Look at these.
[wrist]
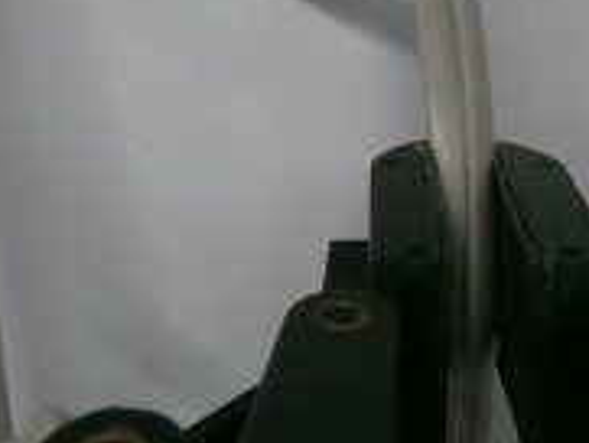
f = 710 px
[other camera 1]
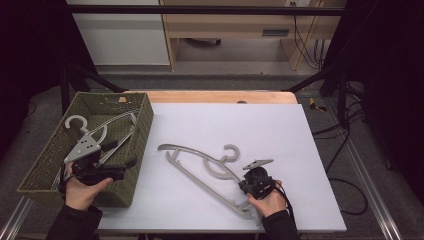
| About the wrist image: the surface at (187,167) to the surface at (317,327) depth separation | 6 cm |
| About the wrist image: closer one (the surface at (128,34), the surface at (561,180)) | the surface at (561,180) |
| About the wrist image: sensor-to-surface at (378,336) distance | 7 cm |
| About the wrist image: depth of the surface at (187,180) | 13 cm |
